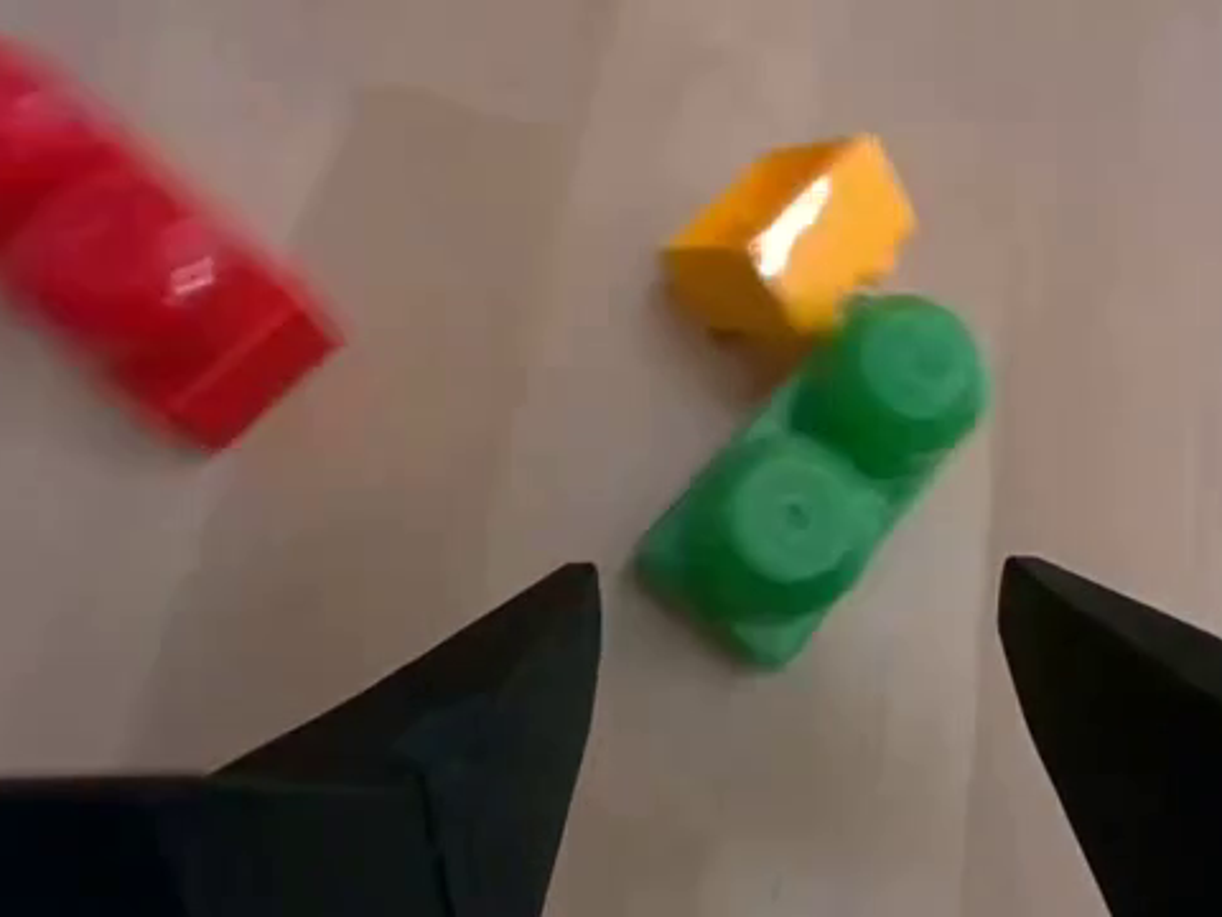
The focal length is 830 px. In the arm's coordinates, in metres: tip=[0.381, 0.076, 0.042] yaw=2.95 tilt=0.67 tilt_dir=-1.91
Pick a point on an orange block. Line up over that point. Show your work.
Orange block: at (787, 235)
Where the gripper would land: (785, 606)
Error right in the image ≈ 0.001 m
Error up in the image ≈ 0.060 m
Image right, in the arm's axes = (cos(yaw), sin(yaw)) = (cos(2.95), sin(2.95)) = (-0.982, 0.190)
Image up, in the arm's axes = (-sin(yaw), cos(yaw)) = (-0.190, -0.982)
Move = error right × image right + error up × image up = 0.001 × (-0.982, 0.190) + 0.060 × (-0.190, -0.982) = (-0.012, -0.059) m
Target = tip + move = (0.381, 0.076) + (-0.012, -0.059) = (0.369, 0.017) m
Distance to move = √((-0.012)² + (-0.059)²) = 0.060 m
Already lined up (within 0.02 m)? 0.060 ≥ 0.02, so no
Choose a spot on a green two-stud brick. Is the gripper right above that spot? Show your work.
Green two-stud brick: at (805, 482)
Where the gripper would land: (785, 606)
Error right in the image ≈ 0.003 m
Error up in the image ≈ 0.018 m
Image right, in the arm's axes = (cos(yaw), sin(yaw)) = (cos(2.95), sin(2.95)) = (-0.982, 0.190)
Image up, in the arm's axes = (-sin(yaw), cos(yaw)) = (-0.190, -0.982)
Move = error right × image right + error up × image up = 0.003 × (-0.982, 0.190) + 0.018 × (-0.190, -0.982) = (-0.006, -0.017) m
Target = tip + move = (0.381, 0.076) + (-0.006, -0.017) = (0.375, 0.059) m
Distance to move = √((-0.006)² + (-0.017)²) = 0.018 m
Lined up (within 0.02 m)? 0.018 < 0.02, so yes
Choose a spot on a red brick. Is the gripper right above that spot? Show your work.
Red brick: at (120, 255)
Where the gripper would land: (785, 606)
Error right in the image ≈ -0.096 m
Error up in the image ≈ 0.047 m
Image right, in the arm's axes = (cos(yaw), sin(yaw)) = (cos(2.95), sin(2.95)) = (-0.982, 0.190)
Image up, in the arm's axes = (-sin(yaw), cos(yaw)) = (-0.190, -0.982)
Move = error right × image right + error up × image up = -0.096 × (-0.982, 0.190) + 0.047 × (-0.190, -0.982) = (0.085, -0.064) m
Target = tip + move = (0.381, 0.076) + (0.085, -0.064) = (0.466, 0.012) m
Distance to move = √(0.085² + (-0.064)²) = 0.106 m
Lined up (within 0.02 m)? 0.106 ≥ 0.02, so no
